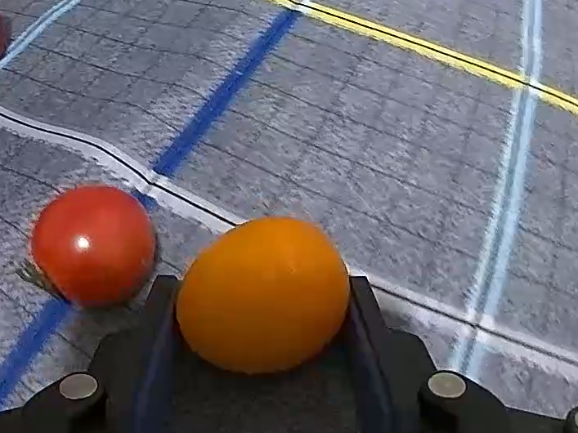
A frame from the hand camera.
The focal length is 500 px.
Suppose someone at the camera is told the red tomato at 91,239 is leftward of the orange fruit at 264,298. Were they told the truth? yes
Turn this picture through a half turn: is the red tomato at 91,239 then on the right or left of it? right
